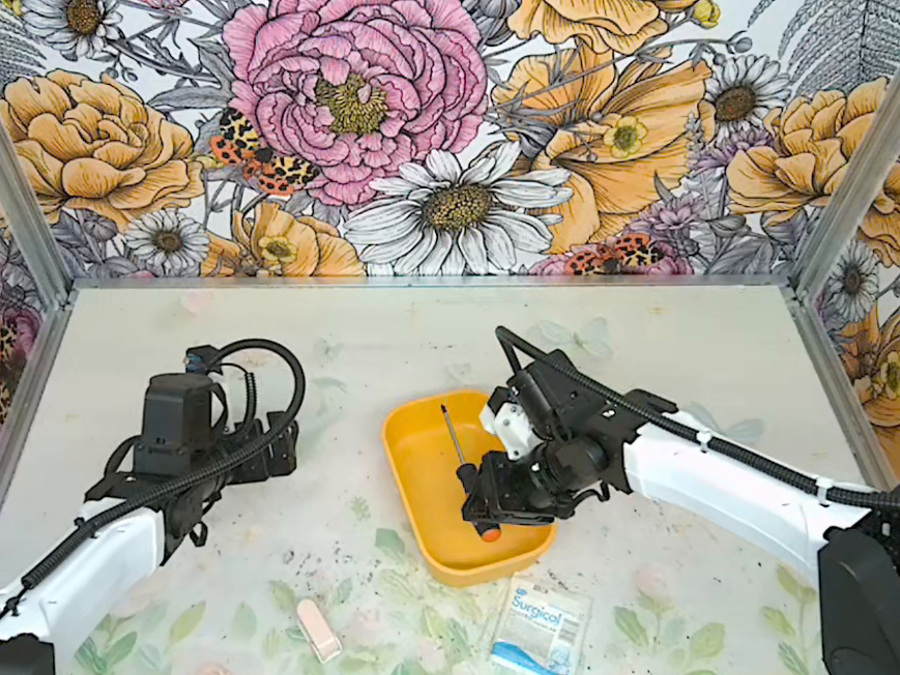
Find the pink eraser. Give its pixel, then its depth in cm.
(318, 633), 85.7 cm
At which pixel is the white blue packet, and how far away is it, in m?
(541, 634), 0.878 m
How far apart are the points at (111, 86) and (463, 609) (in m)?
0.789
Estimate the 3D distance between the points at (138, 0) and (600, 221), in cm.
70.2
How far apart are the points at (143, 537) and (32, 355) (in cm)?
72.7
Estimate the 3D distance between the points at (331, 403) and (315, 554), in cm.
22.7
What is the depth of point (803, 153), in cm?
110.3
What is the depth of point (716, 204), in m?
1.177
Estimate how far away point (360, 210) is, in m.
1.178
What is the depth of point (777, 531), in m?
0.534
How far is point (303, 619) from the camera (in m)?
0.859
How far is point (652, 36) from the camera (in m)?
0.980
